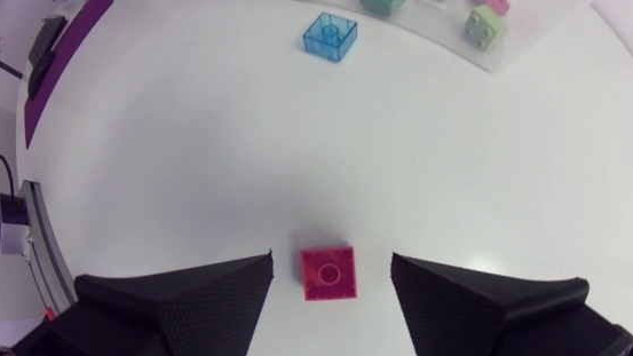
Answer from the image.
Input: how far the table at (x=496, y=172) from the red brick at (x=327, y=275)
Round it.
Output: Approx. 15 cm.
